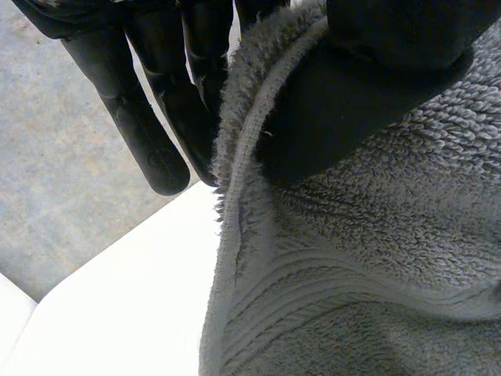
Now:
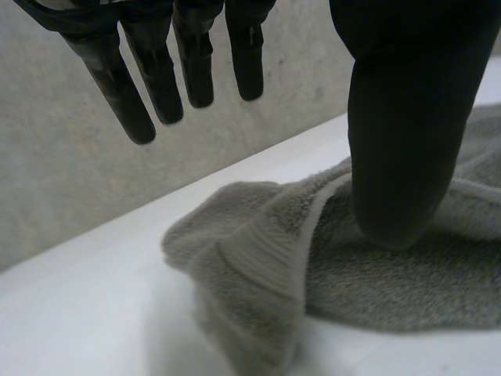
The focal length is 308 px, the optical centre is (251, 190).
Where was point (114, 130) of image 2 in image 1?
[118, 145]
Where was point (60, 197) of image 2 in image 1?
[83, 216]
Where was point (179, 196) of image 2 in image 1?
[191, 195]
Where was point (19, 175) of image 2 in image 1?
[43, 204]
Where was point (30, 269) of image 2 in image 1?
[71, 285]
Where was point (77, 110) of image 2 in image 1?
[79, 134]
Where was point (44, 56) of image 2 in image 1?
[38, 90]
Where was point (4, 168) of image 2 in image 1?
[28, 200]
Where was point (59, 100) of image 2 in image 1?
[61, 128]
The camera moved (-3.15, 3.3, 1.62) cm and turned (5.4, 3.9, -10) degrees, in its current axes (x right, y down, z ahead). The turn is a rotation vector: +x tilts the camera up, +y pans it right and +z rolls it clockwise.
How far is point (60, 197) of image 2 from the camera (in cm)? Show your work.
Match in image 1: (83, 216)
Lens distortion: small
Without the rotation = (83, 216) rotated by (-5.4, -3.9, 10) degrees = (49, 214)
Shift in y = 214 - 197 = 17 px
Pixels from centre = 214 - 190 = 24 px
Depth = (focal length * move down - pixels from centre * move ahead) / shift = (308 * 3.3 - 24 * 1.62) / 17 = (1016.4 - 38.88) / 17 = 977.52 / 17 = 57.5 cm
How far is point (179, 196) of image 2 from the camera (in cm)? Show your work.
Match in image 1: (191, 195)
Lens distortion: small
Without the rotation = (191, 195) rotated by (-5.4, -3.9, 10) degrees = (166, 212)
Shift in y = 212 - 196 = 16 px
Pixels from centre = 212 - 190 = 22 px
Depth = (focal length * move down - pixels from centre * move ahead) / shift = (308 * 3.3 - 22 * 1.62) / 16 = (1016.4 - 35.64) / 16 = 980.76 / 16 = 61.3 cm
